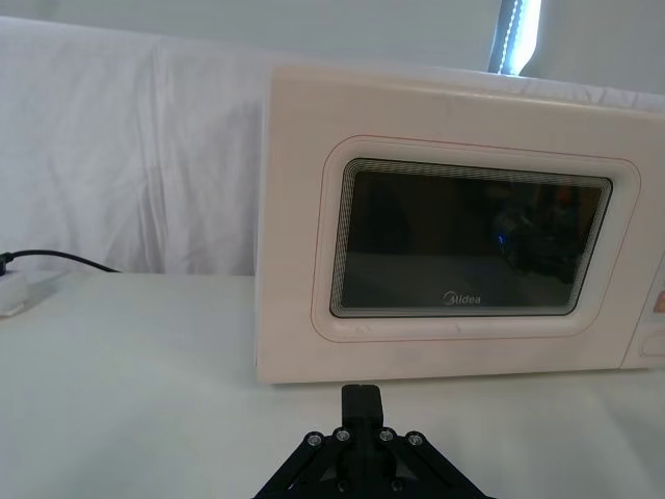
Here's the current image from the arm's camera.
(1) From where this photo was taken, how far away is the door at <468, 250>?
Solution: In this image, the depth of the door at <468, 250> is roughly 13.0 inches.
(2) Which object, the point at <68, 290> or the point at <634, 96>, has more distance to the camera?
Solution: Between the point at <634, 96> and the point at <68, 290>, the one that lies farther from the camera is the point at <634, 96>.
(3) Which of these two is further from the camera: the point at <513, 157>, the point at <37, 25>?
Solution: Between the point at <513, 157> and the point at <37, 25>, the greater distance from the camera belongs to the point at <37, 25>.
(4) Does the point at <29, 283> lie beyond 10 inches of the camera?
Solution: yes
(5) The point at <150, 268> vs the point at <358, 172>, which is nearer the lens?
Solution: Between the point at <150, 268> and the point at <358, 172>, the one more in the foreground is the point at <358, 172>.
